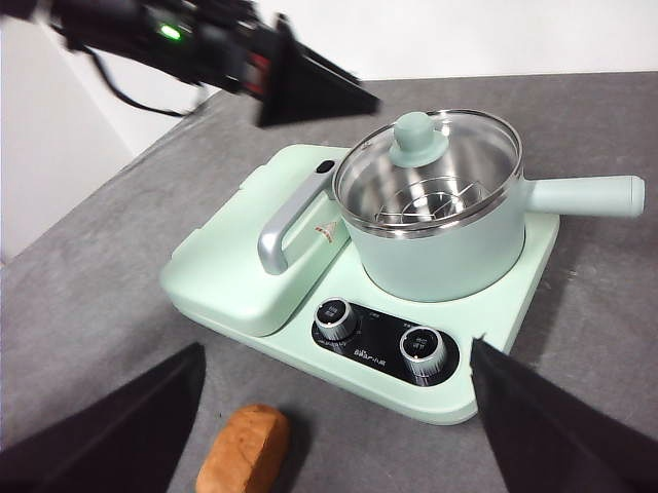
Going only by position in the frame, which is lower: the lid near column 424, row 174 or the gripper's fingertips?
The gripper's fingertips.

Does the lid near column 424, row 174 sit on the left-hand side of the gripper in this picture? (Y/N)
N.

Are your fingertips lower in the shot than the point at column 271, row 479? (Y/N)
N.

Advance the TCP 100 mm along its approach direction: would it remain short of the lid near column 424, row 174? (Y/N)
Y.

